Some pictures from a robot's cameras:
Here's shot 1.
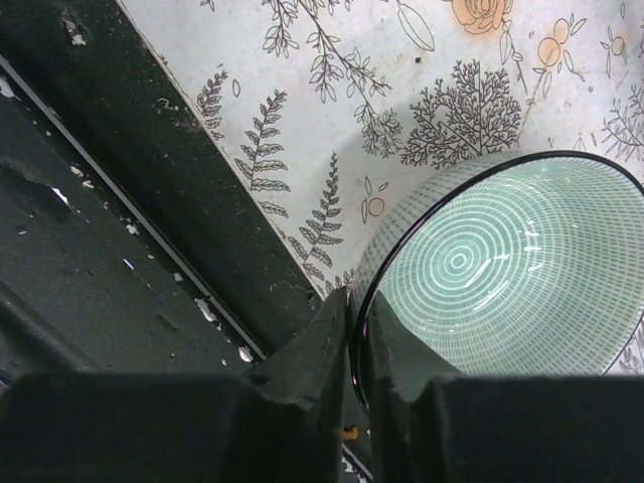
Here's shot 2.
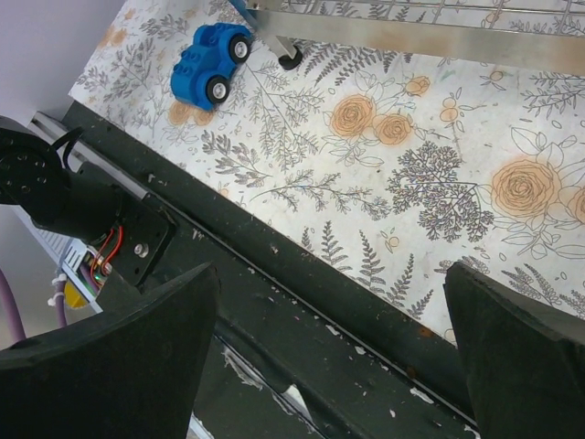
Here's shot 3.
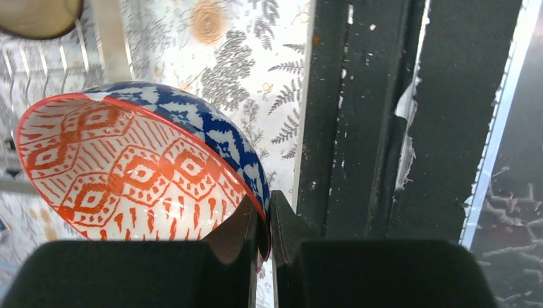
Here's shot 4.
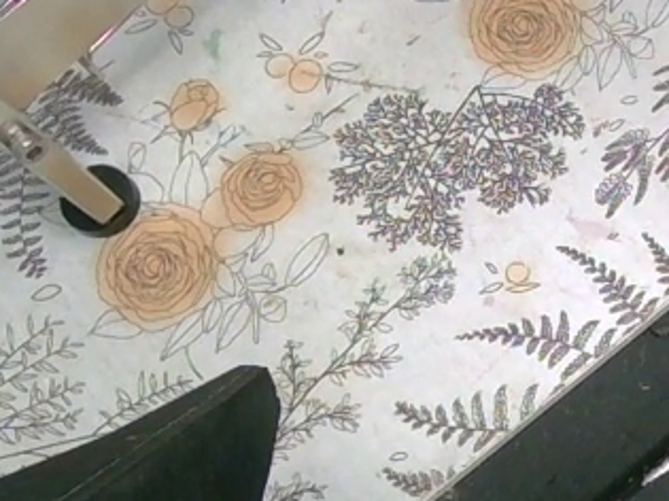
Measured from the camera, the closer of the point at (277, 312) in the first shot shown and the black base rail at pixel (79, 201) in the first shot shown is the black base rail at pixel (79, 201) in the first shot shown.
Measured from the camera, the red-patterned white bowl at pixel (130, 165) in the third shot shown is 162 mm away.
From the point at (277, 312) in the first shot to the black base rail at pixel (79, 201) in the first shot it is 78 mm.
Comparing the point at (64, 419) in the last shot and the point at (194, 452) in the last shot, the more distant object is the point at (64, 419) in the last shot.
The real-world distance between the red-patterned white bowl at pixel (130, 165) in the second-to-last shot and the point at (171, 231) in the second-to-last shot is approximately 43 mm.
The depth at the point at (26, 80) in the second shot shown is 609 mm.
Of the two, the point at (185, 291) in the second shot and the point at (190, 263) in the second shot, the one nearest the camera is the point at (185, 291) in the second shot.
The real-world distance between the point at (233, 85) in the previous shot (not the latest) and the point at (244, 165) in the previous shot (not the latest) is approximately 225 mm.
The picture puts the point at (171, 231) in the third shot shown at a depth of 172 mm.
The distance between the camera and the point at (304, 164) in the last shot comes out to 316 mm.
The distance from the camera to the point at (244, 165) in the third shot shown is 109 mm.
